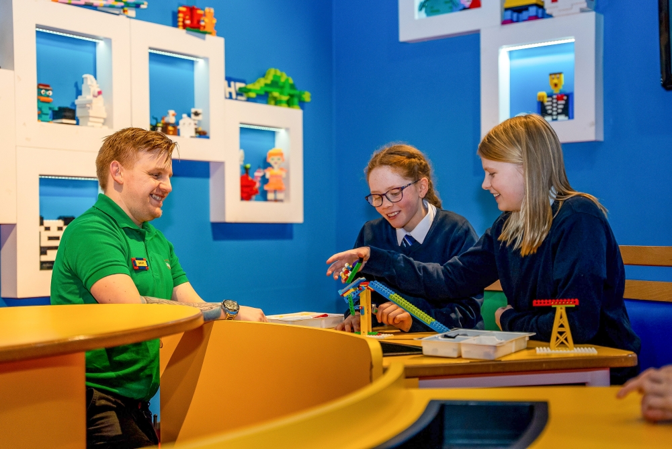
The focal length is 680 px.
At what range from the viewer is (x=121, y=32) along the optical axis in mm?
3072

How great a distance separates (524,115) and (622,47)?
155 cm

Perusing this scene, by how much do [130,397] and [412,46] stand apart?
112 inches

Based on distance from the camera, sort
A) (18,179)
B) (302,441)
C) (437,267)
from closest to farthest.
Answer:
(302,441) → (437,267) → (18,179)

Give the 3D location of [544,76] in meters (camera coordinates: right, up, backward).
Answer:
(1.08, 0.77, -3.54)

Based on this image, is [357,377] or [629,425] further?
[357,377]

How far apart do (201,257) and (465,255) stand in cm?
188

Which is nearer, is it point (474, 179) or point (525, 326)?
point (525, 326)

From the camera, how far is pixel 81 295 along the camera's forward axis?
202 cm

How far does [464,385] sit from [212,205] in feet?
7.99

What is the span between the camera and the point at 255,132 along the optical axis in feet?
13.1

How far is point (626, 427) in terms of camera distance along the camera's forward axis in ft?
2.76

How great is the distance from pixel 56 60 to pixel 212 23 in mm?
829

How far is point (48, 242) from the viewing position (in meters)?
2.82

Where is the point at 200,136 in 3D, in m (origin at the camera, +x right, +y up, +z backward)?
(-0.69, 0.45, -3.50)

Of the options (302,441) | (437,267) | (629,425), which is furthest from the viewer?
(437,267)

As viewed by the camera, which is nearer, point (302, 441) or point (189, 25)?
point (302, 441)

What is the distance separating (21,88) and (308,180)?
195cm

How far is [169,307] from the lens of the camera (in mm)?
1751

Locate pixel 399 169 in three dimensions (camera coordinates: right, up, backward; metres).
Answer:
(0.25, 0.22, -2.70)

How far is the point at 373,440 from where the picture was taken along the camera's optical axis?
75 cm

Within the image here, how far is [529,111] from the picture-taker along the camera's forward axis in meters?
3.57

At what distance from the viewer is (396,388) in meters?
0.92
